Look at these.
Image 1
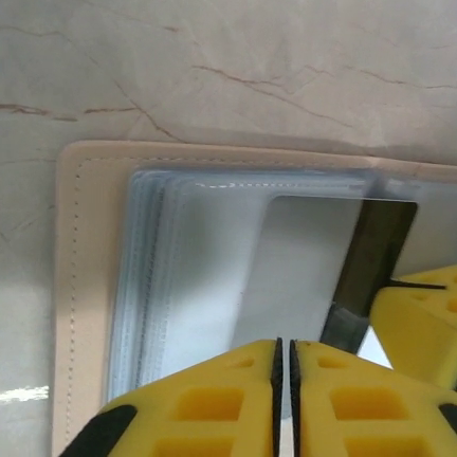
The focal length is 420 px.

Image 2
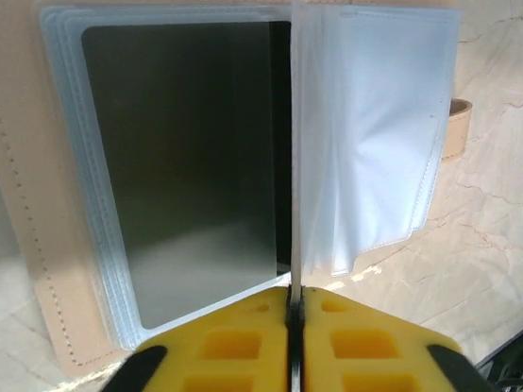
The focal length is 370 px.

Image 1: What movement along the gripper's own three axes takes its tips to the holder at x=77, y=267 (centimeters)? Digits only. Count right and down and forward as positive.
-4.9, -1.7, +1.2

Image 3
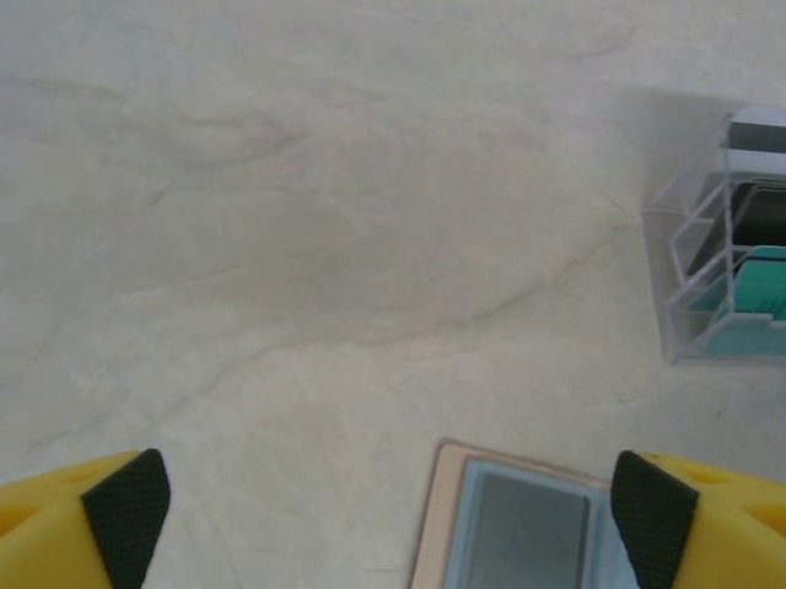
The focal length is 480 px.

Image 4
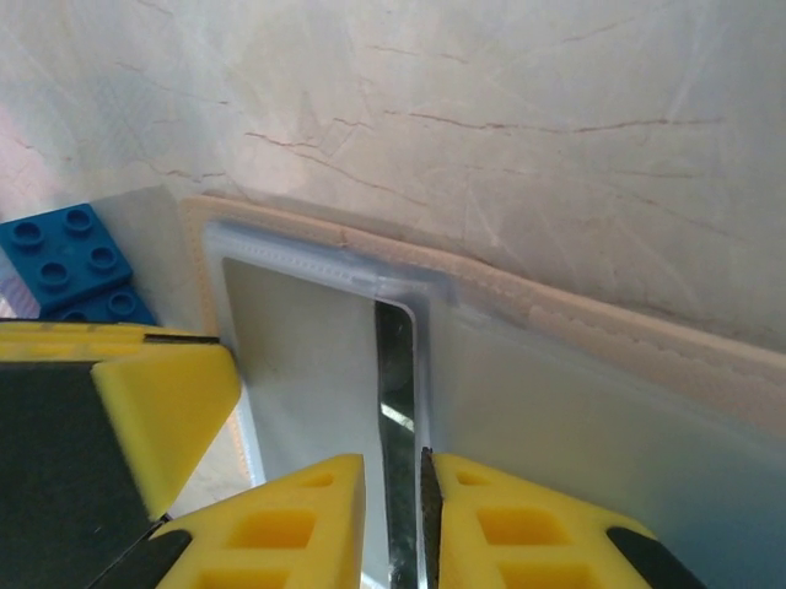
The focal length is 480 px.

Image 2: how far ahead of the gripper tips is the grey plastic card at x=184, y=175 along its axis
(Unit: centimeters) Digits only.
2.7

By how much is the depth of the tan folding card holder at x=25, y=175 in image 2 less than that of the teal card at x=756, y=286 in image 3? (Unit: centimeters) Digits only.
15.5

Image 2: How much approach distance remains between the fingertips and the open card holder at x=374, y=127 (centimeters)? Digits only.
5.9

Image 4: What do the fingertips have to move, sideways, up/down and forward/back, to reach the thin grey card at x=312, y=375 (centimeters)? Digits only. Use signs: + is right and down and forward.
-1.8, -0.8, +2.2

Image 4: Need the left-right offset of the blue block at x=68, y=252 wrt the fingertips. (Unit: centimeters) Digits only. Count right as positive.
-11.3

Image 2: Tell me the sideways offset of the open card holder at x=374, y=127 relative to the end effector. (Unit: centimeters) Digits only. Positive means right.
+2.9

